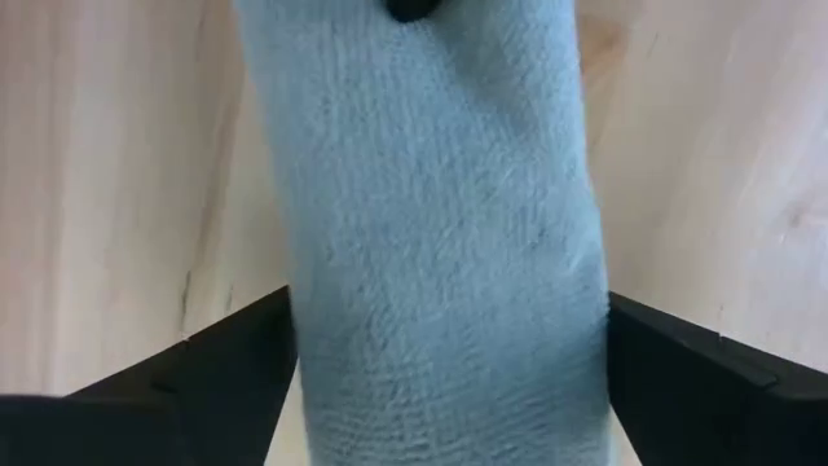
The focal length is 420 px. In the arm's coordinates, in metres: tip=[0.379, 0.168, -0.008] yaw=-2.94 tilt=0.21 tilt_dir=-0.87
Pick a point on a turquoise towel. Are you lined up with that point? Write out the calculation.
Turquoise towel: pixel (423, 111)
Going straight down, the gripper lands at: (454, 306)
Error right in the image ≈ -0.007 m
Error up in the image ≈ 0.046 m
Image right, in the arm's axes = (cos(yaw), sin(yaw)) = (cos(-2.94), sin(-2.94)) = (-0.980, -0.200)
Image up, in the arm's axes = (-sin(yaw), cos(yaw)) = (0.200, -0.980)
Move = error right * image right + error up * image up = -0.007 * (-0.980, -0.200) + 0.046 * (0.200, -0.980) = (0.016, -0.044) m
New position = tip + move = (0.379, 0.168) + (0.016, -0.044) = (0.395, 0.124) m
Distance to move = sqrt(0.016^2 + (-0.044)^2) = 0.047 m
Lined up (within 0.02 m)? 0.047 >= 0.02, so no
